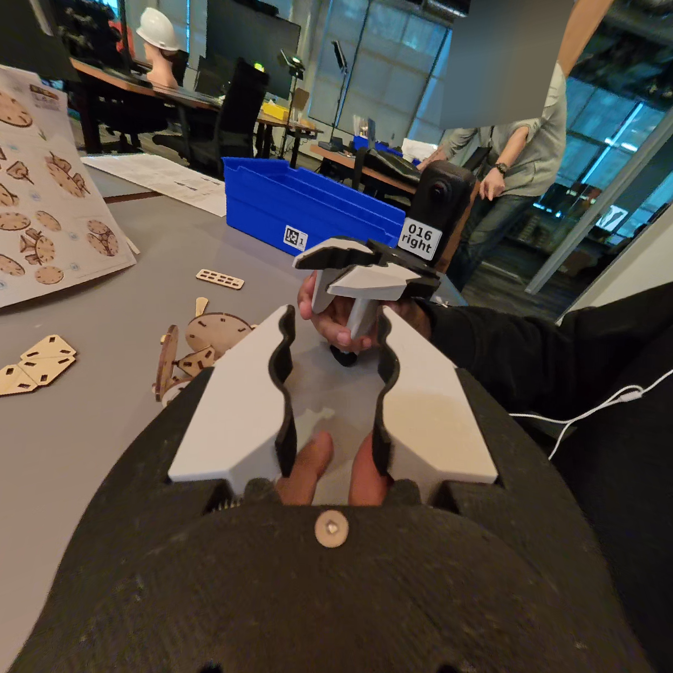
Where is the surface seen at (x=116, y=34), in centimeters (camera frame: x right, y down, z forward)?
(-132.7, -182.3, 170.3)

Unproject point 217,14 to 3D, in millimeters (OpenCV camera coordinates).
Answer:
(-1922, -5199, 4560)

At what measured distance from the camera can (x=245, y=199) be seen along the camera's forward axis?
459mm

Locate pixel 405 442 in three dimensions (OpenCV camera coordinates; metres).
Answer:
(0.017, 0.026, 0.069)

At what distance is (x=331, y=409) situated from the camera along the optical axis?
0.843ft

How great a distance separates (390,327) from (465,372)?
0.112 feet

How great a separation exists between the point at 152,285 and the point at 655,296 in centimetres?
53.4

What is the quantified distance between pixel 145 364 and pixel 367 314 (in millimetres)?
185

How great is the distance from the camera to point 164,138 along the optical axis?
1906mm

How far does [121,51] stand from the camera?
1.613 m

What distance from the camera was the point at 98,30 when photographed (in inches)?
64.20

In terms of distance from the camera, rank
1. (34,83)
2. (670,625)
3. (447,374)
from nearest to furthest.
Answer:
1. (447,374)
2. (670,625)
3. (34,83)

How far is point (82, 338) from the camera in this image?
232 mm

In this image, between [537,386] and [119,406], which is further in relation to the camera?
[537,386]

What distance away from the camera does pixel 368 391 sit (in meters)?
0.290

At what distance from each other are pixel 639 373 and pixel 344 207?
528mm

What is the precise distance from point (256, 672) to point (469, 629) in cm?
2.9

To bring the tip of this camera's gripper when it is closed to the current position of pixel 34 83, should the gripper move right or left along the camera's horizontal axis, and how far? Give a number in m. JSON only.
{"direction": "left", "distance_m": 0.259}

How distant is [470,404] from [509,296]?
12.238 ft

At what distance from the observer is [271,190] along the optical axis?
0.432 m

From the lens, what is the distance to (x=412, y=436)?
7.1 cm

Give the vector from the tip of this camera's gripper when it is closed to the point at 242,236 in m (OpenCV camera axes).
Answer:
(-0.162, -0.158, 0.333)

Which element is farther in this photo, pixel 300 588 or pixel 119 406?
pixel 119 406

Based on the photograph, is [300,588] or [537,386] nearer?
[300,588]

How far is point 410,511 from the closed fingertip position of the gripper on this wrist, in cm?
11.1

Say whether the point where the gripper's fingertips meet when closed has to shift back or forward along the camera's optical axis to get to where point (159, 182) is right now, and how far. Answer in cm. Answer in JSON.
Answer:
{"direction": "forward", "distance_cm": 40.1}

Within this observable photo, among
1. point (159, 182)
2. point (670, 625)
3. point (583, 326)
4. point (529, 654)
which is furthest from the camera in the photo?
point (159, 182)
